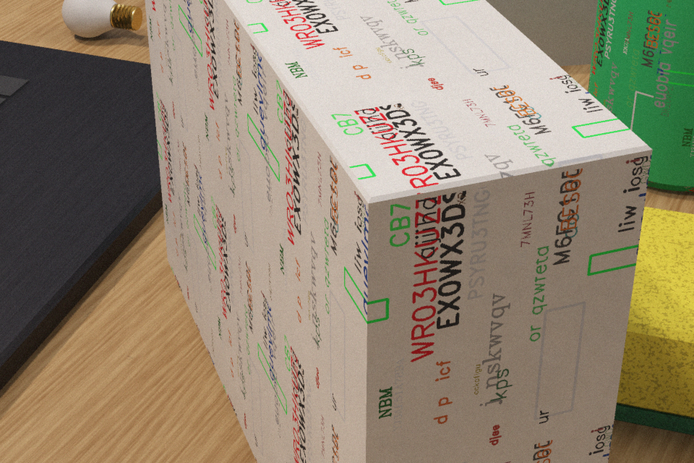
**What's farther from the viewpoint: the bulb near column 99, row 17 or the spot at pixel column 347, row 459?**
the bulb near column 99, row 17

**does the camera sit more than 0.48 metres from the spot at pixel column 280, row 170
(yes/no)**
no

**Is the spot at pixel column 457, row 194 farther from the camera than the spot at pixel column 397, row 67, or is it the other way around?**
the spot at pixel column 397, row 67

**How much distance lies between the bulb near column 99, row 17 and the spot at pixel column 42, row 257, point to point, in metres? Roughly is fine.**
0.20 metres

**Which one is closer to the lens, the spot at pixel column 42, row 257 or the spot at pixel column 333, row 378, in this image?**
the spot at pixel column 333, row 378

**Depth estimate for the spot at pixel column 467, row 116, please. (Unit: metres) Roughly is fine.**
0.28 metres

